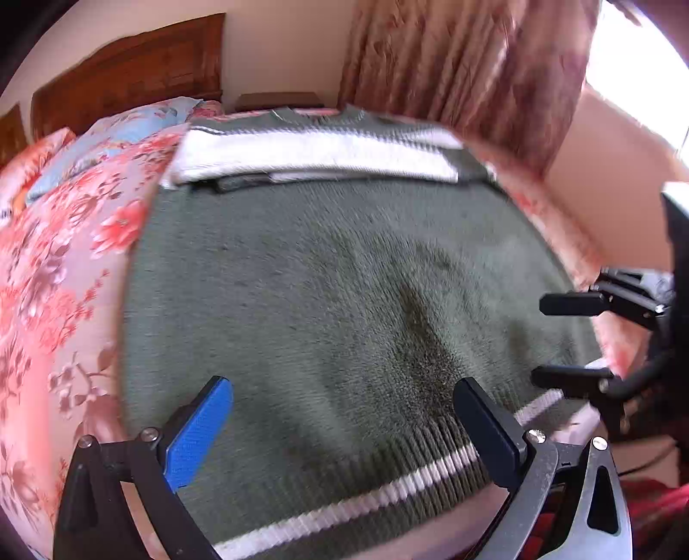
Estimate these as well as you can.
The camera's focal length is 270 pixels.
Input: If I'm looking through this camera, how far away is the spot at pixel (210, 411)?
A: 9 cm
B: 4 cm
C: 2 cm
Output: A
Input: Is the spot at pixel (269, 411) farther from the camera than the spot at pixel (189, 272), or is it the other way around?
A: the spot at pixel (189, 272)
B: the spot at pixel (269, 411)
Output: A
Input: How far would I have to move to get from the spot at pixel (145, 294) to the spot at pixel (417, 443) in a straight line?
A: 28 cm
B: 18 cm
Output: B
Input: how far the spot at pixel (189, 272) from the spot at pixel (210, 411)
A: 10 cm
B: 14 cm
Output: A
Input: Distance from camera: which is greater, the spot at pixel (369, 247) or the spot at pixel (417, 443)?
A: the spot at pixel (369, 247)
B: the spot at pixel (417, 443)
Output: A
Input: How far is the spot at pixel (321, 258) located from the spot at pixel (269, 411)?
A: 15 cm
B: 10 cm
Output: B
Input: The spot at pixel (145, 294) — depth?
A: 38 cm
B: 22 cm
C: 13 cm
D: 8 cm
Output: C
